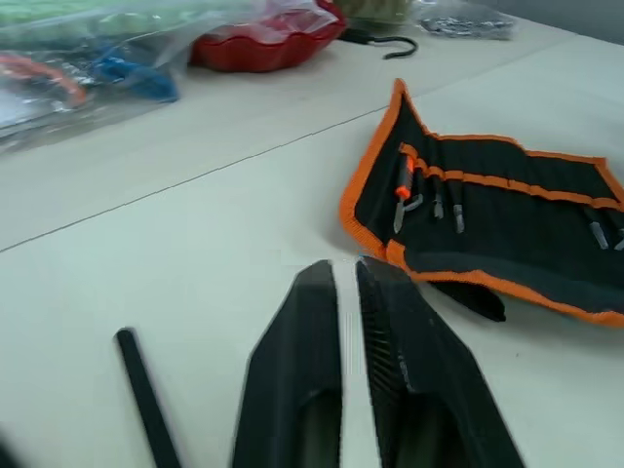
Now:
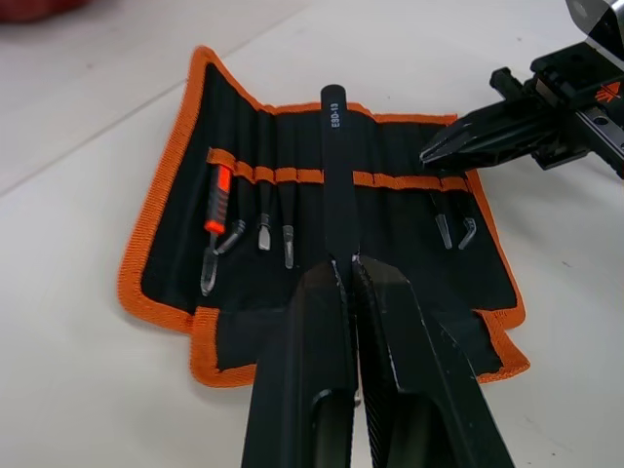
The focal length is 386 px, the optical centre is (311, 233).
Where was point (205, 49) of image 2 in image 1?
[401, 80]
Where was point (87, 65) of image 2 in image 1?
[300, 98]
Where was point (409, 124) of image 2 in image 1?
[558, 159]
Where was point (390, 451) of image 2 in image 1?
on the gripper
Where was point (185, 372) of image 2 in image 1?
hidden
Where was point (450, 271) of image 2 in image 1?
[607, 261]
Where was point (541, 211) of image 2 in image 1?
out of view
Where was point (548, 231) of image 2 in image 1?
out of view
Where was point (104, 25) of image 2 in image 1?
[311, 78]
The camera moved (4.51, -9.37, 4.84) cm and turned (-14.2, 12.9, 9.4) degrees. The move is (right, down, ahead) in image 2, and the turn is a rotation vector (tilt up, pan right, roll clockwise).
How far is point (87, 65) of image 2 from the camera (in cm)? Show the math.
In image 1: (300, 98)
Lens distortion: small
With the camera's turn undone = (300, 98) rotated by (14.2, -12.9, -9.4) degrees = (168, -19)
Disparity in y = -19 − 65 = -84 px
Pixels from centre = -19 − 233 = -252 px
Depth = (focal length × move down − pixels from centre × move ahead) / disparity = (386 × (-9.37) − (-252) × 4.84) / (-84) = (-3616.82 − (-1219.68)) / (-84) = -2397.14 / (-84) = 28.5 cm
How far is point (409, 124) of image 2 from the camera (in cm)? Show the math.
In image 1: (558, 159)
Lens distortion: small
With the camera's turn undone = (558, 159) rotated by (14.2, -12.9, -9.4) degrees = (443, 34)
Disparity in y = 34 − 124 = -90 px
Pixels from centre = 34 − 233 = -199 px
Depth = (focal length × move down − pixels from centre × move ahead) / disparity = (386 × (-9.37) − (-199) × 4.84) / (-90) = (-3616.82 − (-963.16)) / (-90) = -2653.66 / (-90) = 29.5 cm
